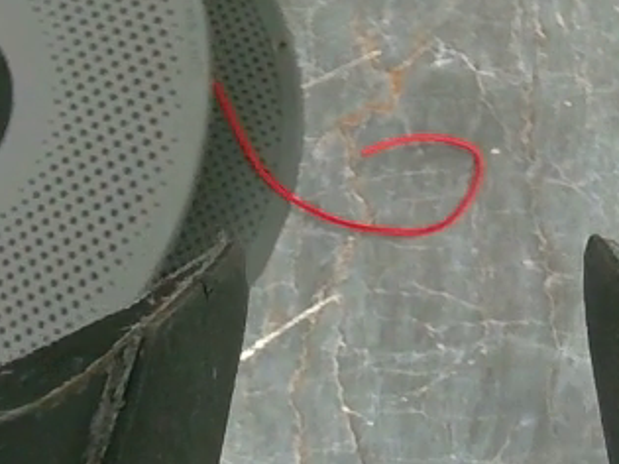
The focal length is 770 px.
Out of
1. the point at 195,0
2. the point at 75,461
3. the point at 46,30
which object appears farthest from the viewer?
the point at 46,30

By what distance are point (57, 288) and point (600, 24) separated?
0.192m

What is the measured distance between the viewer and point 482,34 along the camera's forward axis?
261mm

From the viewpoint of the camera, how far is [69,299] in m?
0.244

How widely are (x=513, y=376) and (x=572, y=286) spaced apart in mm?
36

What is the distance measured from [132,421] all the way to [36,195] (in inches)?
6.78

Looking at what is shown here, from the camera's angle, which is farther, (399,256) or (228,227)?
(228,227)

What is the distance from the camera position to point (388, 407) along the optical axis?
0.270 m

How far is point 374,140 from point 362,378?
0.084 meters

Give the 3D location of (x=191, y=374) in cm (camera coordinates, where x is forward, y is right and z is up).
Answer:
(11.9, -1.7, -2.1)

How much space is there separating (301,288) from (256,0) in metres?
0.111

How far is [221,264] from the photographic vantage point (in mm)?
138

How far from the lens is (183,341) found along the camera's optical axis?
115 millimetres

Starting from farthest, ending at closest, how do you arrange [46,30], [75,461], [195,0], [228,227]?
1. [228,227]
2. [46,30]
3. [195,0]
4. [75,461]

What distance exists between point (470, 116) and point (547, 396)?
0.318 ft

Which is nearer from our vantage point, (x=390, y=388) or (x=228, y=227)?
(x=390, y=388)

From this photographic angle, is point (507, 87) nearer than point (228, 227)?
Yes

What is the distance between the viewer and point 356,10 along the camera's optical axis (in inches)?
11.09

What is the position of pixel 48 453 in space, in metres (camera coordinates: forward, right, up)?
(0.077, -0.024, -0.020)

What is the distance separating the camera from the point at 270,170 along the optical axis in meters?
0.291

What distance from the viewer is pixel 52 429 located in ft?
0.255

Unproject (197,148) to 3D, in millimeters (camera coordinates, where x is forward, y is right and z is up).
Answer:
(228, -32, 24)

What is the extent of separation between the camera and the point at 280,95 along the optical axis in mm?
291
